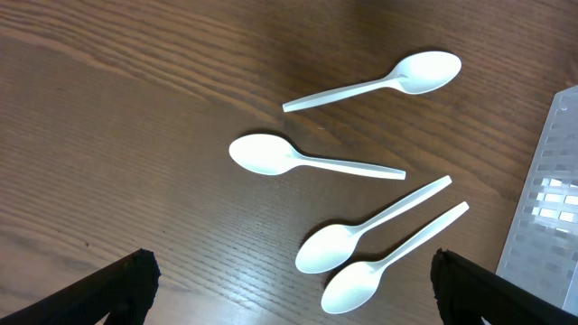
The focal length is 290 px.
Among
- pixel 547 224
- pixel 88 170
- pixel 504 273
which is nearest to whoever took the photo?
pixel 547 224

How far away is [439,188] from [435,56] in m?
0.12

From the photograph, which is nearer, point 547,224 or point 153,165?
point 547,224

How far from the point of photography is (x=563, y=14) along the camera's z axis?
0.28 m

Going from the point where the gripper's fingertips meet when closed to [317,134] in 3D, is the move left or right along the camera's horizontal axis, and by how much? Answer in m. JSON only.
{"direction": "right", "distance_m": 0.027}

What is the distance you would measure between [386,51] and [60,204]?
1.178ft

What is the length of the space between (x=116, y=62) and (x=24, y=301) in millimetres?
257

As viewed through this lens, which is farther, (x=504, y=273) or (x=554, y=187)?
(x=504, y=273)

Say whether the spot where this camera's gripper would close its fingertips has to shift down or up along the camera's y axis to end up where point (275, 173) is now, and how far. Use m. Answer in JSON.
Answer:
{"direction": "up", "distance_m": 0.023}

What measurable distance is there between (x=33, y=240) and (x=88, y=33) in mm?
216

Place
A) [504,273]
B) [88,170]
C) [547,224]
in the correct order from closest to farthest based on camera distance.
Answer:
[547,224] < [504,273] < [88,170]

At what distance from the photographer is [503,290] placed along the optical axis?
66 millimetres

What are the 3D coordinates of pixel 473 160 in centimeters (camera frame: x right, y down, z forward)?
(17.7, -0.3, 28.2)

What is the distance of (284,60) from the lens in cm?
28.8

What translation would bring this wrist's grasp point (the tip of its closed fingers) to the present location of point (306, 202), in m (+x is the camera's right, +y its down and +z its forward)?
(0.016, 0.005, 0.190)

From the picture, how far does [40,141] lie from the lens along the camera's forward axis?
294 millimetres

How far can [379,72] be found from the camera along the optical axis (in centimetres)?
28.5

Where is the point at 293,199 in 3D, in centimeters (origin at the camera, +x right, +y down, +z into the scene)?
(0.3, 3.6, 28.6)

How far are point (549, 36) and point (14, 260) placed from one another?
22.56 inches

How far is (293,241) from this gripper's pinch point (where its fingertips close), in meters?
0.20

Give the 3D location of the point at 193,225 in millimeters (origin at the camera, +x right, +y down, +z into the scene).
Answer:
(-96, 61, 289)

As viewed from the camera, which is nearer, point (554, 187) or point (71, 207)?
point (554, 187)

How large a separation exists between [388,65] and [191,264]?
0.28 meters

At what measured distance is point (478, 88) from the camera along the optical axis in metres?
0.28

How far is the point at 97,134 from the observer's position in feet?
0.96

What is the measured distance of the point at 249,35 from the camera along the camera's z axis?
0.948 ft

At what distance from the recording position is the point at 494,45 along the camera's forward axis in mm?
282
